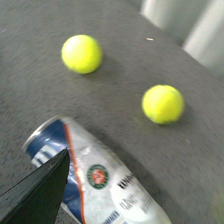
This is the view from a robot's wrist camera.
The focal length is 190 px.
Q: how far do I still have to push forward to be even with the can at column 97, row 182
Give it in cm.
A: ~6.6 centimeters.
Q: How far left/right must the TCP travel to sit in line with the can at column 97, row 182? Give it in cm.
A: 4.4 centimeters left.
